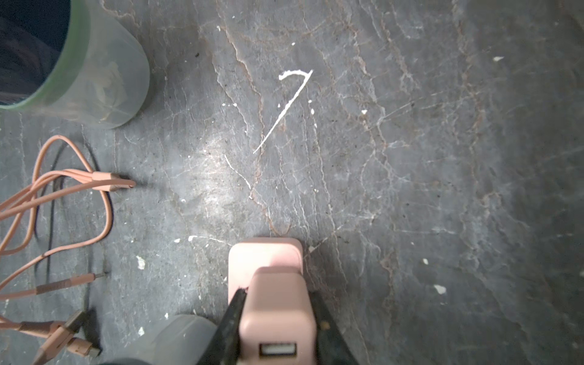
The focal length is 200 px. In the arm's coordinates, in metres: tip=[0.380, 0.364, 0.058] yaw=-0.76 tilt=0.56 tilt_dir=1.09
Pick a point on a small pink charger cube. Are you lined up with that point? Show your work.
Small pink charger cube: pixel (276, 310)
Going straight down, the gripper lands at: (282, 299)
Offset right in the picture ≈ 0.002 m
Offset up in the picture ≈ 0.009 m (as if seen from straight overhead; perspective puts the point's pixel below the landing spot)
Picture right, in the arm's axes = (cos(yaw), sin(yaw)) = (cos(-0.76), sin(-0.76)) = (0.725, -0.689)
Picture up, in the arm's axes = (-sin(yaw), cos(yaw)) = (0.689, 0.725)
Move = offset right * picture right + offset up * picture up = 0.002 * (0.725, -0.689) + 0.009 * (0.689, 0.725) = (0.008, 0.005) m
Target = tip + move = (0.380, 0.364) + (0.008, 0.005) = (0.388, 0.369) m
Distance to move = sqrt(0.008^2 + 0.005^2) = 0.009 m
Lined up (within 0.02 m)? 0.009 < 0.02, so yes
